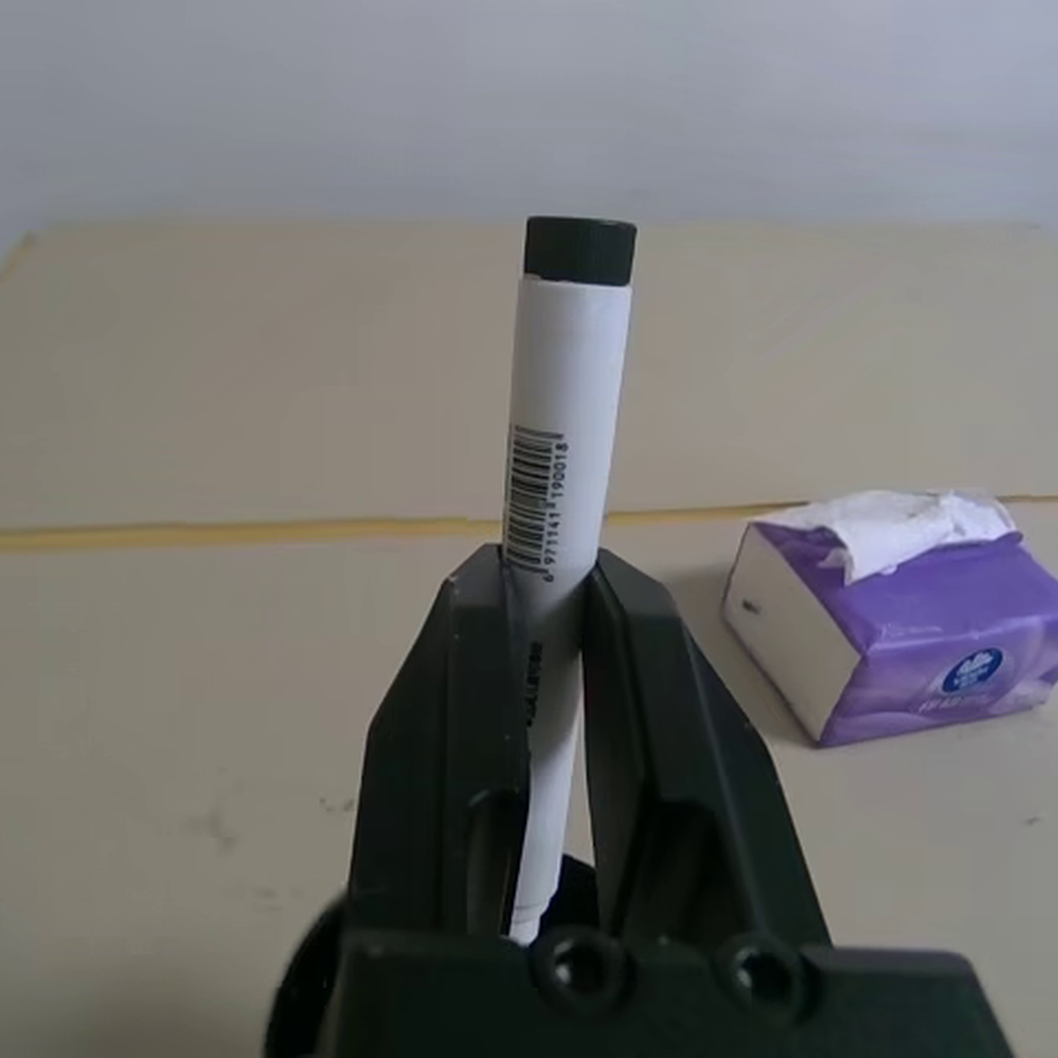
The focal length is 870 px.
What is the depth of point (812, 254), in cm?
88.3
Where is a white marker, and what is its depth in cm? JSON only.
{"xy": [571, 303], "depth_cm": 10.9}
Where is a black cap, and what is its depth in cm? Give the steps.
Pixel: (567, 247)
Edge pixels: (524, 245), (632, 255)
Span in pixels = √((632 − 524)² + (255 − 245)²) = 108 px
Physical span ≈ 1.4 cm
Depth = focal length × physical span ÷ span in pixels = 870 × 1.4 ÷ 108 = 11.3 cm
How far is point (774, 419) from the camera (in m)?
0.59
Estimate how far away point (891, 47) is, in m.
0.86
